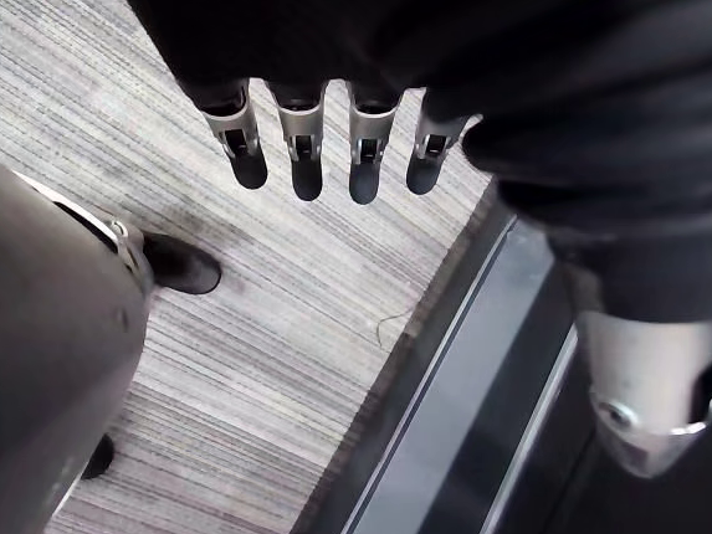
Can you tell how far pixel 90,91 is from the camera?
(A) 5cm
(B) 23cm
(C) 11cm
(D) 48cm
(D)
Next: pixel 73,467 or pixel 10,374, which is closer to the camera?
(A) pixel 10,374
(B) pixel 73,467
(A)
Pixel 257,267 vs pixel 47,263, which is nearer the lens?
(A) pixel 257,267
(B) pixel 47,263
(B)
